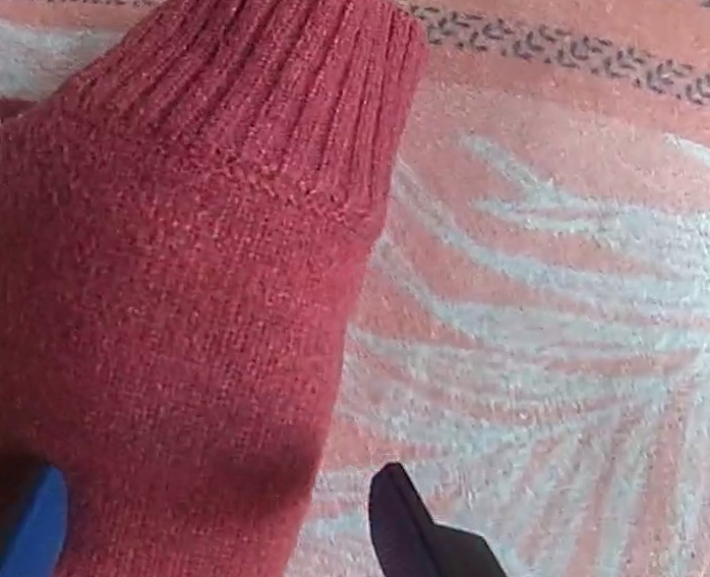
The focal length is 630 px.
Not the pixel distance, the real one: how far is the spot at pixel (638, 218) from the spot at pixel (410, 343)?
Straight line: 0.071 m.

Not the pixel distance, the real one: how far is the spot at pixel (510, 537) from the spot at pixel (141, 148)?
Straight line: 0.124 m.

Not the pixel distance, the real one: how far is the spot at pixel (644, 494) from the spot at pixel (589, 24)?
Straight line: 0.132 m.

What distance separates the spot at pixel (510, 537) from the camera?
Close to 0.144 m.

